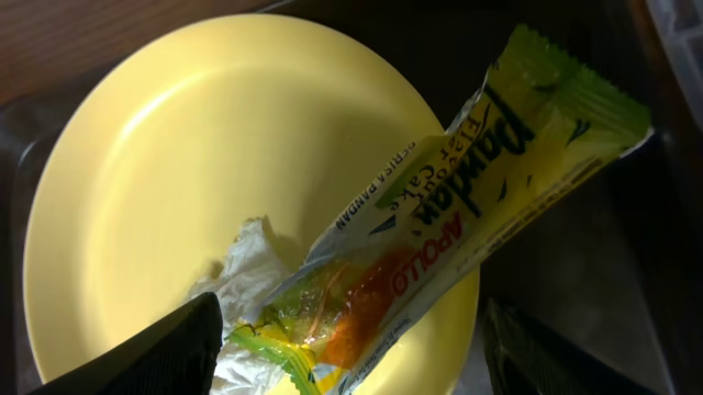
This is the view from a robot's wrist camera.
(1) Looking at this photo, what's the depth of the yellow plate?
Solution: roughly 0.157 m
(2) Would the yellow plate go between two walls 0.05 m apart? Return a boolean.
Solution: false
